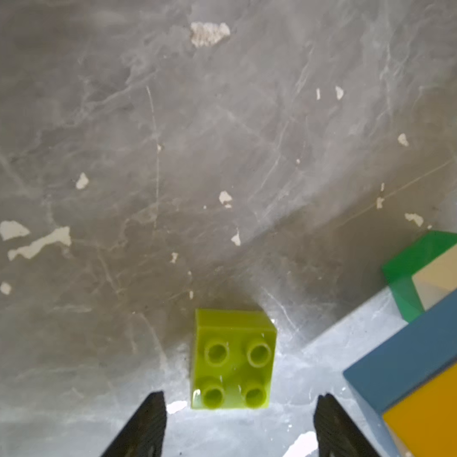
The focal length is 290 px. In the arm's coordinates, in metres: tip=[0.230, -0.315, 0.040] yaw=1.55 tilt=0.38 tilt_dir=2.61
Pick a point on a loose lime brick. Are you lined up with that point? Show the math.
Loose lime brick: pixel (234, 359)
Spot straight below the gripper: (228, 386)
Error right in the image ≈ 0.003 m
Error up in the image ≈ 0.010 m
Image right, in the arm's axes = (cos(yaw), sin(yaw)) = (cos(1.55), sin(1.55)) = (0.021, 1.000)
Image up, in the arm's axes = (-sin(yaw), cos(yaw)) = (-1.000, 0.021)
Move = error right × image right + error up × image up = 0.003 × (0.021, 1.000) + 0.010 × (-1.000, 0.021) = (-0.010, 0.003) m
Target = tip + move = (0.230, -0.315) + (-0.010, 0.003) = (0.220, -0.312) m
Length of the move = √((-0.010)² + 0.003²) = 0.010 m
Lined up (within 0.02 m)? 0.010 < 0.02, so yes
